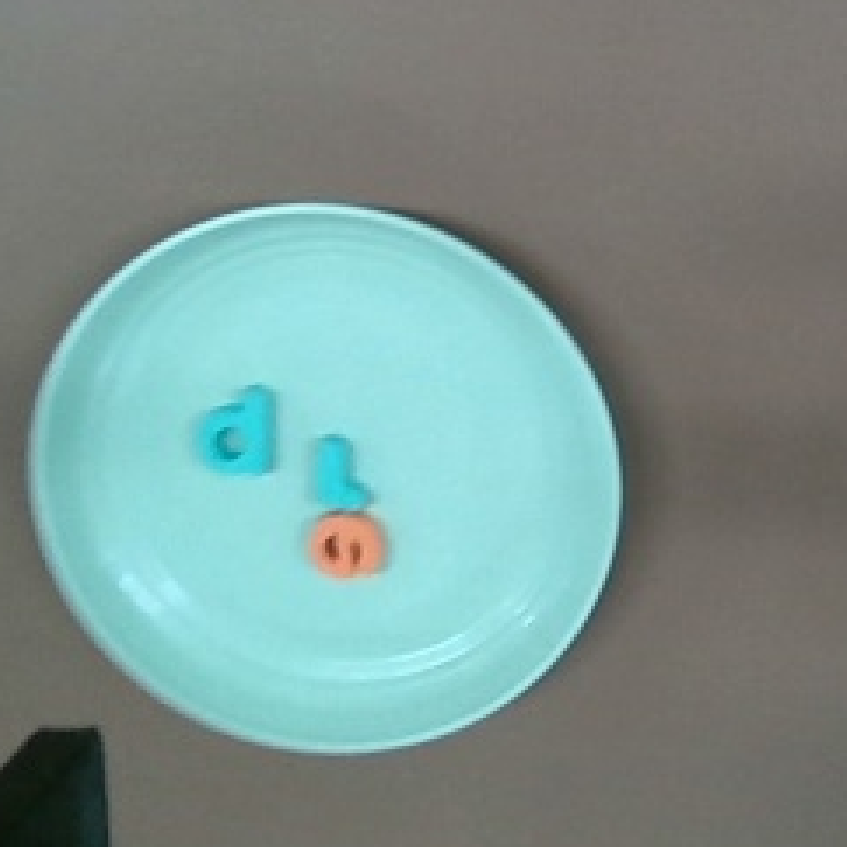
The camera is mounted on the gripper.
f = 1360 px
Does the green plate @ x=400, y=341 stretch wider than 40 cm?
No.
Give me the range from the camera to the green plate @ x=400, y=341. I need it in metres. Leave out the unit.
0.468
